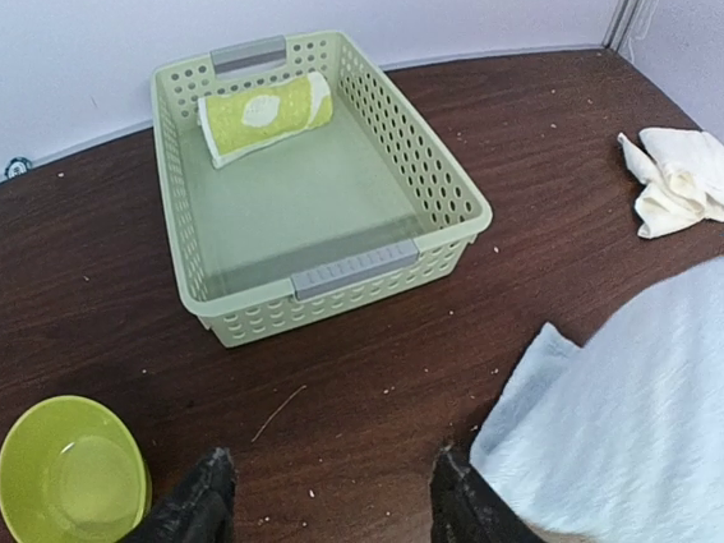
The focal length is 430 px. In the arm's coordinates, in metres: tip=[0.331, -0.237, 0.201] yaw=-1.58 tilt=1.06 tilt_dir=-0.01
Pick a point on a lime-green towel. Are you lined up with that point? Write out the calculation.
Lime-green towel: at (243, 122)
Going straight down, the gripper lands at: (327, 504)
Offset right in the image ≈ -0.082 m
Offset up in the image ≈ 0.313 m
Image right, in the arm's axes = (cos(yaw), sin(yaw)) = (cos(-1.58), sin(-1.58)) = (-0.009, -1.000)
Image up, in the arm's axes = (-sin(yaw), cos(yaw)) = (1.000, -0.009)
Move = offset right · image right + offset up · image up = -0.082 · (-0.009, -1.000) + 0.313 · (1.000, -0.009) = (0.314, 0.079) m
Goal = tip + move = (0.331, -0.237) + (0.314, 0.079) = (0.645, -0.158) m
Length of the move = √(0.314² + 0.079²) = 0.324 m
Lined up (within 0.02 m)? 0.324 ≥ 0.02, so no
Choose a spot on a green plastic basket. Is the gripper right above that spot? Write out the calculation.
Green plastic basket: at (333, 220)
Going straight down, the gripper lands at: (327, 504)
Offset right in the image ≈ 0.004 m
Offset up in the image ≈ 0.230 m
Image right, in the arm's axes = (cos(yaw), sin(yaw)) = (cos(-1.58), sin(-1.58)) = (-0.009, -1.000)
Image up, in the arm's axes = (-sin(yaw), cos(yaw)) = (1.000, -0.009)
Move = offset right · image right + offset up · image up = 0.004 · (-0.009, -1.000) + 0.230 · (1.000, -0.009) = (0.230, -0.006) m
Goal = tip + move = (0.331, -0.237) + (0.230, -0.006) = (0.561, -0.243) m
Length of the move = √(0.230² + (-0.006)²) = 0.230 m
Lined up (within 0.02 m)? 0.230 ≥ 0.02, so no
